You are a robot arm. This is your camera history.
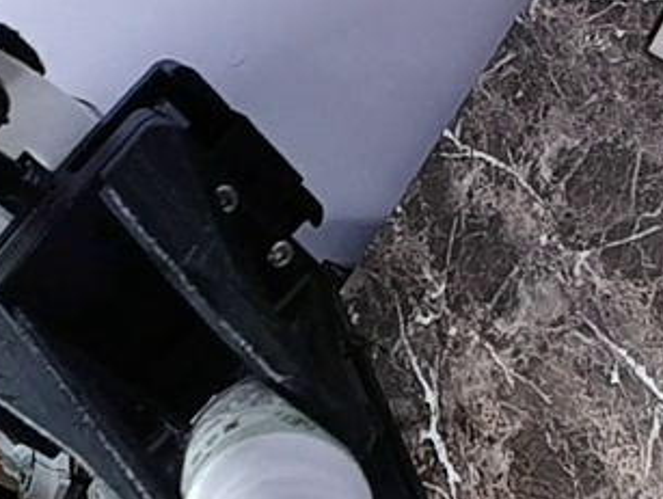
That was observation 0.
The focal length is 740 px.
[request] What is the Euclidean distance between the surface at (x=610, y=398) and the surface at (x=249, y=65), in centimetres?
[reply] A straight line from the surface at (x=610, y=398) to the surface at (x=249, y=65) would be 40.7 centimeters long.
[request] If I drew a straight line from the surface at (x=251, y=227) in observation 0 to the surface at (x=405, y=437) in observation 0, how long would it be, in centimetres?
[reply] The segment joining the surface at (x=251, y=227) in observation 0 and the surface at (x=405, y=437) in observation 0 has a length of 42.7 centimeters.
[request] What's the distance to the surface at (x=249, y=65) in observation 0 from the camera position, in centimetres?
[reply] The camera is separated from the surface at (x=249, y=65) in observation 0 by 63.3 centimeters.
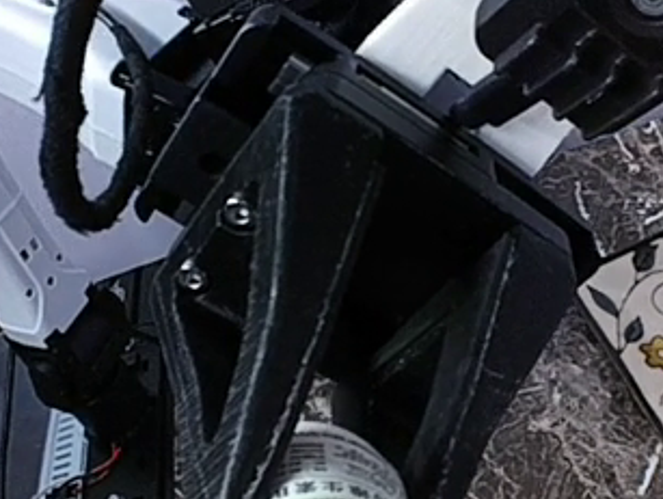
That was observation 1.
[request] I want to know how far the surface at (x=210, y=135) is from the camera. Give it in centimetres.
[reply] The photo places the surface at (x=210, y=135) at a depth of 16.1 centimeters.
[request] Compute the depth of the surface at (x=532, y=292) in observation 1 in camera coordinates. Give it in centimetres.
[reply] The camera is separated from the surface at (x=532, y=292) in observation 1 by 14.4 centimeters.
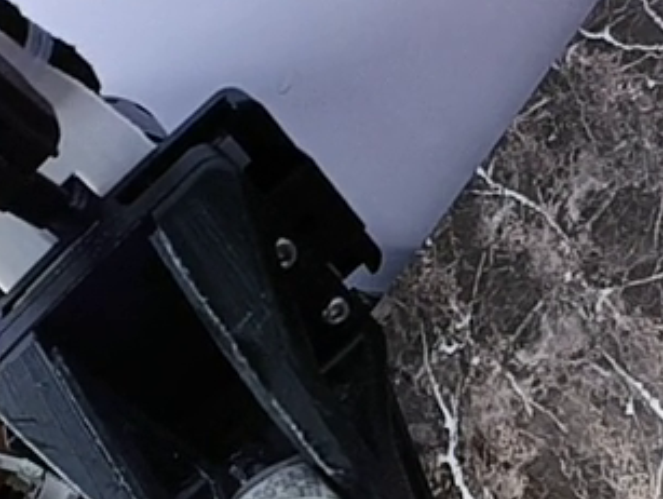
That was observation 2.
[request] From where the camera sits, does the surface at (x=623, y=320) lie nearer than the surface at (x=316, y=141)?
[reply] yes
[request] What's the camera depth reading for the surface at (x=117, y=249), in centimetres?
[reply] From where the picture was taken, the surface at (x=117, y=249) is about 14.9 centimeters away.
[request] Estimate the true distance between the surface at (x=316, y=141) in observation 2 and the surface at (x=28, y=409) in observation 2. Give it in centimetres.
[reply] distance from the surface at (x=316, y=141) in observation 2 to the surface at (x=28, y=409) in observation 2 is roughly 57.4 centimeters
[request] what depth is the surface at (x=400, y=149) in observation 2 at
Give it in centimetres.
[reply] From the lens, the surface at (x=400, y=149) in observation 2 is about 71.5 centimeters away.
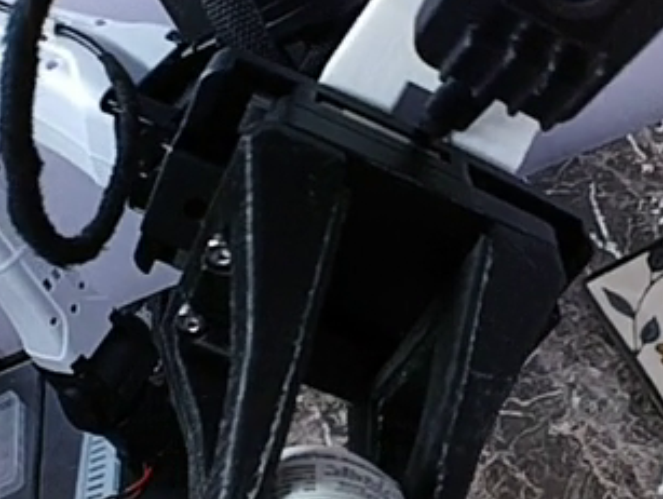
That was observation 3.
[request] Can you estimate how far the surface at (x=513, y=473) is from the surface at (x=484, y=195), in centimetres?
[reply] The surface at (x=513, y=473) lies at a distance from the surface at (x=484, y=195) of about 37.4 centimeters.
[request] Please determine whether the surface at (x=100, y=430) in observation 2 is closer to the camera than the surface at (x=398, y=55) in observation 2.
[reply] yes
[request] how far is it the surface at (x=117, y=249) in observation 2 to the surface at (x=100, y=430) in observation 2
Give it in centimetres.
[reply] As the crow flies, the surface at (x=117, y=249) in observation 2 to the surface at (x=100, y=430) in observation 2 is 3.8 centimeters.
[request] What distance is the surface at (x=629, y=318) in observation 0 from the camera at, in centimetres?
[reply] Relative to the camera, the surface at (x=629, y=318) in observation 0 sits at a depth of 42.1 centimeters.
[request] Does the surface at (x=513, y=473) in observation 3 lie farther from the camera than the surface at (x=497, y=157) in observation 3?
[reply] yes
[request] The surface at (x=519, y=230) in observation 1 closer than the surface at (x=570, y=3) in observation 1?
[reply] no
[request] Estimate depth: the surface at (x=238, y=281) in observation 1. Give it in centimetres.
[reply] By my estimate, the surface at (x=238, y=281) in observation 1 is 15.3 centimeters from the camera.
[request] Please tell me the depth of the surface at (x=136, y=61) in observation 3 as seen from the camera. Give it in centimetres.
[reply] The surface at (x=136, y=61) in observation 3 is at a depth of 29.4 centimeters.
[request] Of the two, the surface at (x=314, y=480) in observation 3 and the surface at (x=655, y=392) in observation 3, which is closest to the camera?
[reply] Of the surface at (x=314, y=480) in observation 3 and the surface at (x=655, y=392) in observation 3, nearest the camera position is the surface at (x=314, y=480) in observation 3.
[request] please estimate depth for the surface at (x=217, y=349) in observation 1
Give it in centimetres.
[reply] The depth at the surface at (x=217, y=349) in observation 1 is 14.6 centimeters.
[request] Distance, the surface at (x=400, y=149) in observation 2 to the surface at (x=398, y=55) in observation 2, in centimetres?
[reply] Between the surface at (x=400, y=149) in observation 2 and the surface at (x=398, y=55) in observation 2, the distance is 9.7 centimeters.
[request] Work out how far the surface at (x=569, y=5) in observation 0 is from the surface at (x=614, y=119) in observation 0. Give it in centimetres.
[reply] The vector from the surface at (x=569, y=5) in observation 0 to the surface at (x=614, y=119) in observation 0 has a length of 13.1 centimeters.
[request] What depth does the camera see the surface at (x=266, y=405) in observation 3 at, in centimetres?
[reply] The distance from the camera to the surface at (x=266, y=405) in observation 3 is 11.6 centimeters.
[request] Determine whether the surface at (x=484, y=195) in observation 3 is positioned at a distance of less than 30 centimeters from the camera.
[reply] yes
